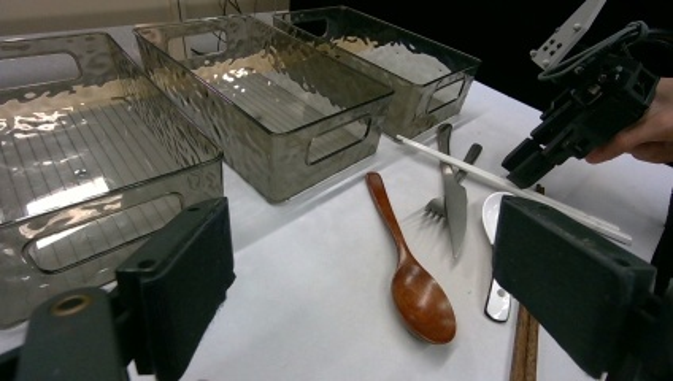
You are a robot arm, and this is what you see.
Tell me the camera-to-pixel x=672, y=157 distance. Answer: 30.7cm
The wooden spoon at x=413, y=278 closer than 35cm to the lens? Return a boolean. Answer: True
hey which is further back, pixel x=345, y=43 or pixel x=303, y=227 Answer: Pixel x=345, y=43
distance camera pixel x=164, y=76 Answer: 36.9cm
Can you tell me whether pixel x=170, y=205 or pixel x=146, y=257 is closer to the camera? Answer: Pixel x=146, y=257
